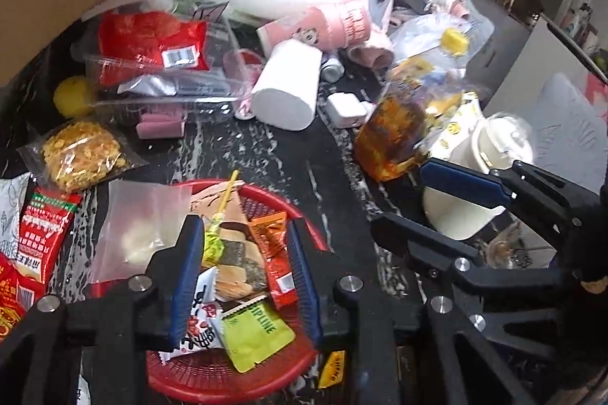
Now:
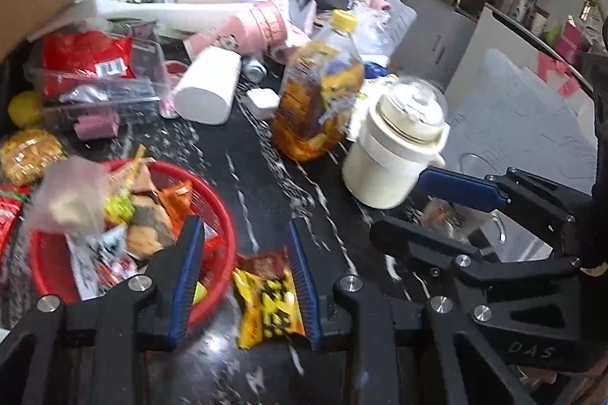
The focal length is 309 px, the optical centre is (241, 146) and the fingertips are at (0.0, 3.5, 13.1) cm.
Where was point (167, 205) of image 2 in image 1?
[260, 240]
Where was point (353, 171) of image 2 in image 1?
[437, 201]
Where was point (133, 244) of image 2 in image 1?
[220, 286]
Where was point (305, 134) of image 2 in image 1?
[395, 157]
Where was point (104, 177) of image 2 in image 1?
[183, 202]
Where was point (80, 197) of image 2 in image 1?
[156, 230]
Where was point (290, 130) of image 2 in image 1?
[380, 151]
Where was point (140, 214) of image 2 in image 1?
[229, 250]
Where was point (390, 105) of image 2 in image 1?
[489, 142]
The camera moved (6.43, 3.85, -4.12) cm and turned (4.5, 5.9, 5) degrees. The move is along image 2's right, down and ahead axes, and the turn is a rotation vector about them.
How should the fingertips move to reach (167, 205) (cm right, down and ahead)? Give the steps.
In image 1: (260, 240)
Lens distortion: small
With the camera's turn undone = (260, 240) rotated by (-4.5, -5.9, -5) degrees = (238, 266)
Shift in x = 238 − 167 = 71 px
Pixels from centre = 238 − 241 = -3 px
Depth = (focal length × move right − pixels from centre × move ahead) / shift = (309 × 6.43 − (-3) × (-4.12)) / 71 = (1986.87 − 12.36) / 71 = 1974.51 / 71 = 27.8 cm
Right of the camera ≈ -6.9 cm
Down from the camera ≈ 5.5 cm
Offset = (right, down, depth) − fingertips = (-6.9, 5.5, 27.8) − (0.0, 3.5, 13.1) = (-6.9, 2.0, 14.7) cm
If I closed now, would that point be between the fingertips? no
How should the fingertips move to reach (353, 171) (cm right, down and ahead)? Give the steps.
In image 1: (437, 201)
Lens distortion: too large to triangulate
Depth by eye ≈ 36.2 cm
Right of the camera ≈ 13.7 cm
Down from the camera ≈ 3.2 cm
Offset = (right, down, depth) − fingertips = (13.7, 3.2, 36.2) − (0.0, 3.5, 13.1) = (13.7, -0.3, 23.1) cm
If I closed now, would that point be between the fingertips? no
